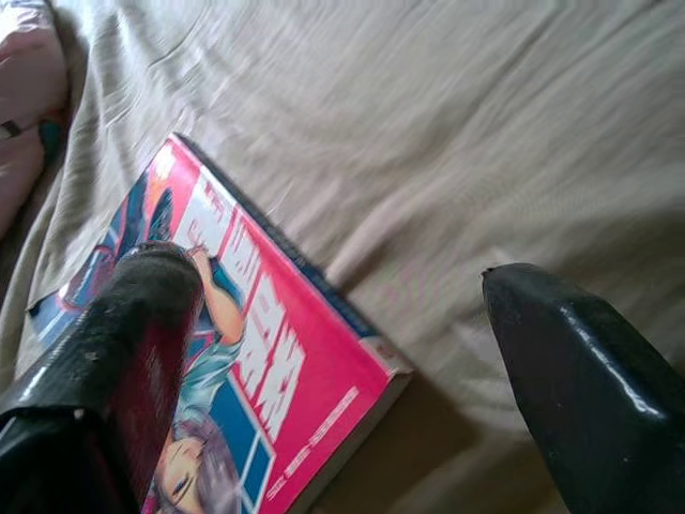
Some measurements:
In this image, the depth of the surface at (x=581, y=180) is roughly 4.9 inches.
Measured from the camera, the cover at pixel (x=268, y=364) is 6.2 inches away.
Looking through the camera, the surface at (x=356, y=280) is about 6.2 inches away.
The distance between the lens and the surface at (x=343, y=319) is 5.6 inches.
